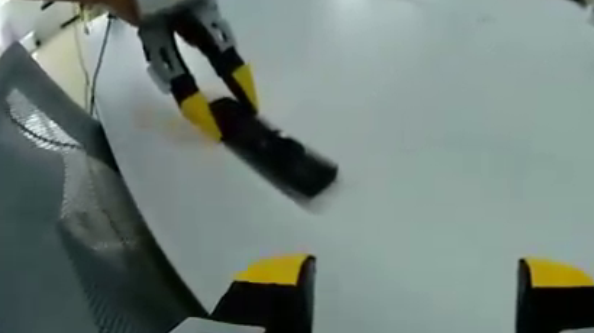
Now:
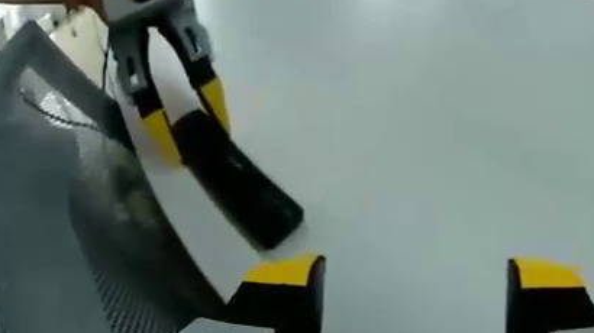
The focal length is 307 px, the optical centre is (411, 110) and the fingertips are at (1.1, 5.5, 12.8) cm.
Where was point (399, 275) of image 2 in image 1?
[388, 276]
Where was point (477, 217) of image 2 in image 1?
[462, 220]
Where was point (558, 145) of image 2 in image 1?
[535, 150]
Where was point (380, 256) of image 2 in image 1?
[368, 258]
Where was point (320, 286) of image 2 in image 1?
[310, 285]
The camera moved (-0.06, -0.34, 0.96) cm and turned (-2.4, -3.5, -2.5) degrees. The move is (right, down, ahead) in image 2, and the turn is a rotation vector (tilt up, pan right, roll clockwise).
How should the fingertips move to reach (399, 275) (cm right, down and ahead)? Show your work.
In image 1: (388, 276)
Lens distortion: too large to triangulate
Depth ≈ 17.0 cm
Right of the camera ≈ -0.8 cm
Down from the camera ≈ 10.2 cm
From the fingertips = (right, down, depth) - fingertips = (-0.8, 10.2, 17.0) - (1.1, 5.5, 12.8) = (-1.9, 4.7, 4.2) cm
Is that point where the fingertips would close? no
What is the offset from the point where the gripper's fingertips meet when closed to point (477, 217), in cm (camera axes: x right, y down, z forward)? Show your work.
In image 1: (462, 220)
Lens distortion: small
Without the rotation = (462, 220) rotated by (2.4, 3.5, 2.5) degrees = (476, 209)
Disparity in y = 209 - 217 = -8 px, too small to triangulate
Depth ≈ 20.9 cm
Right of the camera ≈ 4.7 cm
Down from the camera ≈ 7.8 cm
From the fingertips = (right, down, depth) - fingertips = (4.7, 7.8, 20.9) - (1.1, 5.5, 12.8) = (3.6, 2.3, 8.1) cm
Is that point where the fingertips would close? no
